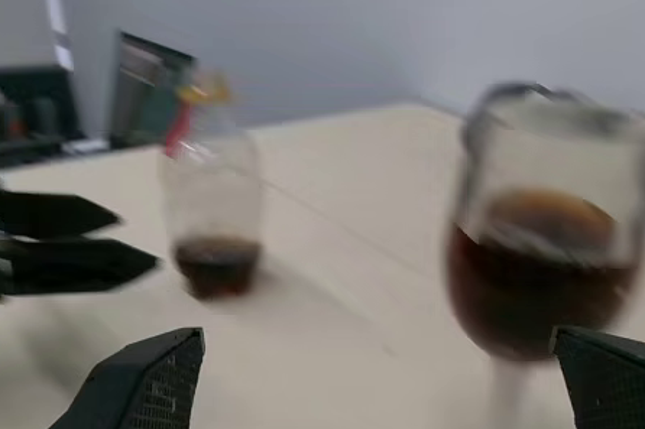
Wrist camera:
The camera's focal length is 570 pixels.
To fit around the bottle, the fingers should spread 6.5 cm.
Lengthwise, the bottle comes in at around 15.1 cm.
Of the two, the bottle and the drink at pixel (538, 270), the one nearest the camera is the drink.
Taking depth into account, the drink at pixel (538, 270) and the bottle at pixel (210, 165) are 24.0 cm apart.
